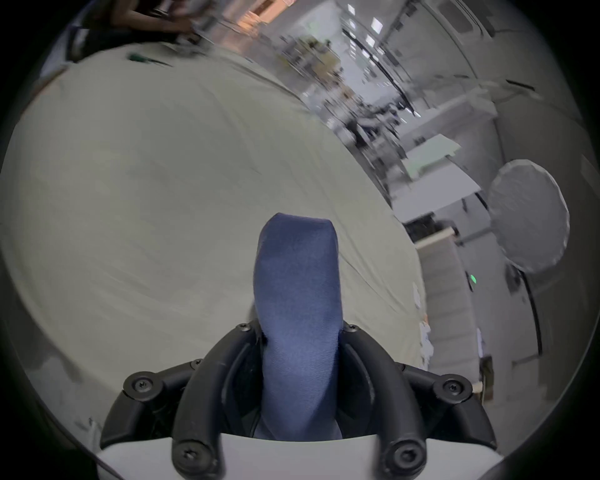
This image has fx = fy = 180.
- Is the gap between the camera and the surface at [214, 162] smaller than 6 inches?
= no
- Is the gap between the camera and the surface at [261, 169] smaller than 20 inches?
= yes
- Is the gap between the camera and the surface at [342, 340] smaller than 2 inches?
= no
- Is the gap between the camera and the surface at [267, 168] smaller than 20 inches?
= yes
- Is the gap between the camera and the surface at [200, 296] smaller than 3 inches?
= no
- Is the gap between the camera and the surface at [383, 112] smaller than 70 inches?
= no
